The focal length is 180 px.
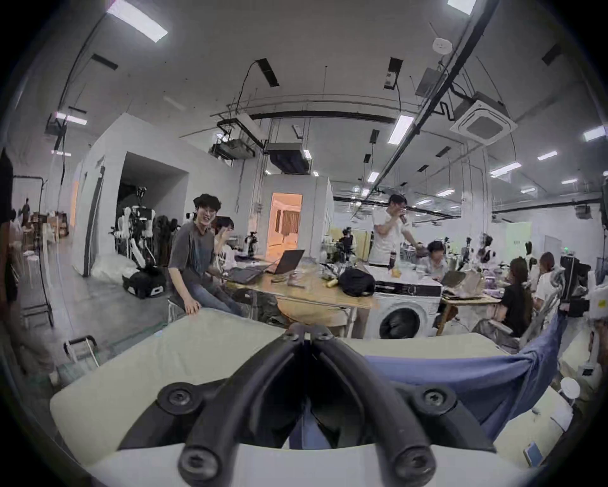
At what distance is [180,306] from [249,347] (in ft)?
2.406

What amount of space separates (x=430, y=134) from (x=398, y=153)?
231.9cm

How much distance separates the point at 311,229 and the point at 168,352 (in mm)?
5831

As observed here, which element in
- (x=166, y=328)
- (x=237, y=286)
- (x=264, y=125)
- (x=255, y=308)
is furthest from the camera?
(x=264, y=125)

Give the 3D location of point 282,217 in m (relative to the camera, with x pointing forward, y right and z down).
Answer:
(6.560, -0.814, -1.001)

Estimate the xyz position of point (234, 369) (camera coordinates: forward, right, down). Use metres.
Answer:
(0.556, -0.270, 0.486)

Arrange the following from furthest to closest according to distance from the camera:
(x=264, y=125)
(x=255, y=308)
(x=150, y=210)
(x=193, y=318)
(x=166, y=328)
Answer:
(x=264, y=125)
(x=150, y=210)
(x=255, y=308)
(x=193, y=318)
(x=166, y=328)

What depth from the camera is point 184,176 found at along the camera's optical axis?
386.5 centimetres

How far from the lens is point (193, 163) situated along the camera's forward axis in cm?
395.7

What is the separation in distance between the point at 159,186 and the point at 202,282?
458.7 centimetres

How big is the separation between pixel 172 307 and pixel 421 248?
2901 mm

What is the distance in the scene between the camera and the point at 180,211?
12.853 feet

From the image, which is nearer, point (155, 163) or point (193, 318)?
point (193, 318)

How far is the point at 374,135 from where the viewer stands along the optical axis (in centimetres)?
576.8

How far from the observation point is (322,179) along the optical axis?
6.133 metres

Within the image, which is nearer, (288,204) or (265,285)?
(265,285)

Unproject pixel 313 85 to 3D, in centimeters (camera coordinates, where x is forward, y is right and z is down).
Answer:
(367.1, 25.2, -431.3)

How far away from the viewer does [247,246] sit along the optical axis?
3546 mm

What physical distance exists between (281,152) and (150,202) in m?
4.122

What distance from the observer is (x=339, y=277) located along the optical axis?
1.347 metres

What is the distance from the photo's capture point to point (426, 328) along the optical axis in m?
1.147

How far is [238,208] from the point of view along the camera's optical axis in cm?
583.0
